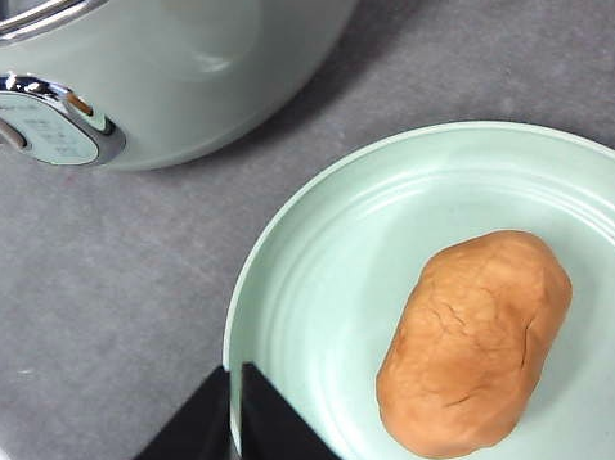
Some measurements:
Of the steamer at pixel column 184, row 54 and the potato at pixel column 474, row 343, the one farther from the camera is the steamer.
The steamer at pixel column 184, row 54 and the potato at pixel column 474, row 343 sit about 15.5 cm from each other.
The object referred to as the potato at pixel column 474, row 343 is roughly 8.8 cm long.
